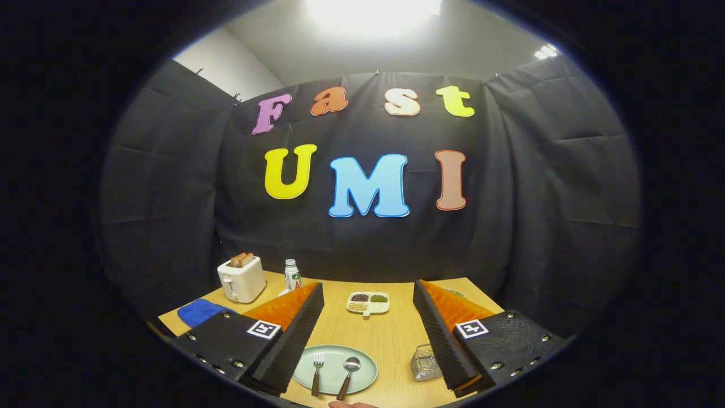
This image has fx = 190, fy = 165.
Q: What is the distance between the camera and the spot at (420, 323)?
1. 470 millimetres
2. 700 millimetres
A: 1.
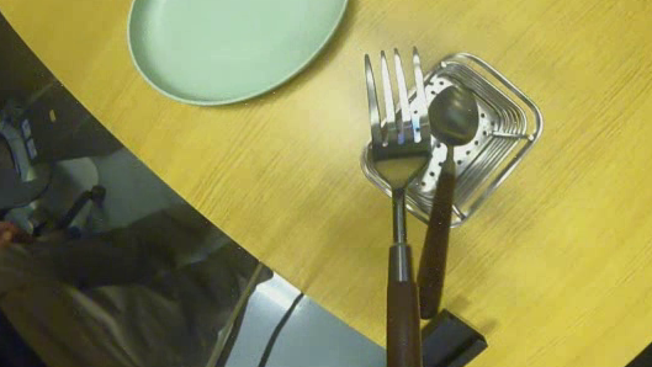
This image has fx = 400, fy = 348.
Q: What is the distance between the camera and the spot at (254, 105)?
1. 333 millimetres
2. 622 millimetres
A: 1.
